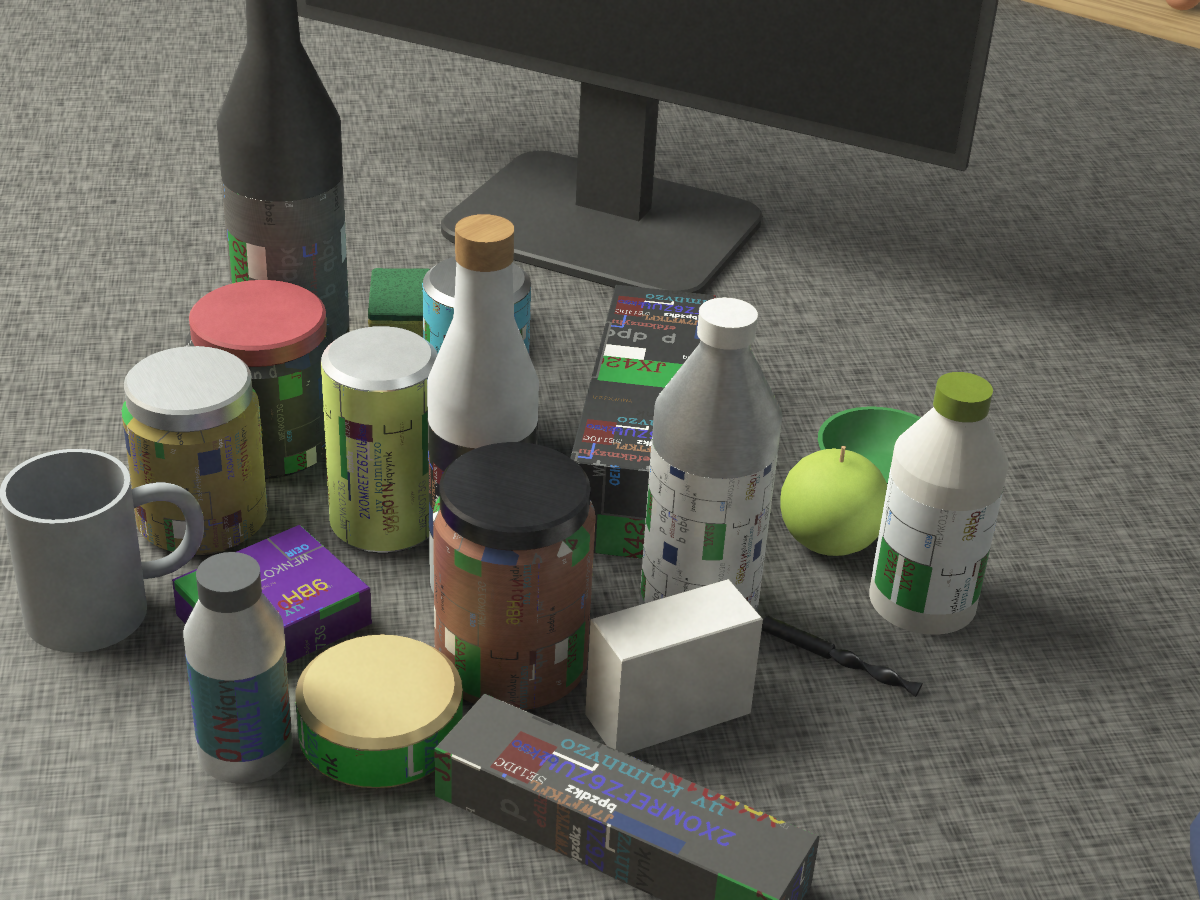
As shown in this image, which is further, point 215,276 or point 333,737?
point 215,276

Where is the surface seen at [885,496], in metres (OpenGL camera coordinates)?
(0.168, -0.027, -1.033)

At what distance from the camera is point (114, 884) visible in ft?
2.711

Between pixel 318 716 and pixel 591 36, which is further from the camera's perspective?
pixel 591 36

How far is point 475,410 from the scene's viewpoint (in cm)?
91.8

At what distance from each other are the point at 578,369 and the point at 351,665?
368 millimetres

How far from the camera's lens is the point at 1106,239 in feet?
4.624

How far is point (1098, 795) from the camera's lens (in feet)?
2.964

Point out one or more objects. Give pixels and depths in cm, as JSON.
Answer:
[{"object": "box", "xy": [672, 666], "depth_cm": 89.0}, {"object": "bottle", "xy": [237, 673], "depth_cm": 84.1}]

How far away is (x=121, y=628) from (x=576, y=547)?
0.267 m

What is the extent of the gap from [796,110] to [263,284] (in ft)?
1.351

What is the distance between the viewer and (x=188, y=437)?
977mm

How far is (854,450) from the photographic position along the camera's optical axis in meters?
1.139

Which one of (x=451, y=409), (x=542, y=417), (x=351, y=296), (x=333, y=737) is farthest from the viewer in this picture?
(x=351, y=296)

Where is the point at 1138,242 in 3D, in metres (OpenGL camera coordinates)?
(0.433, 0.167, -1.408)

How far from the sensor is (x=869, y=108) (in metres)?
1.233

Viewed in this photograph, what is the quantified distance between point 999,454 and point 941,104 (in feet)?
1.150

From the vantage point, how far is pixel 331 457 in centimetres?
101.2
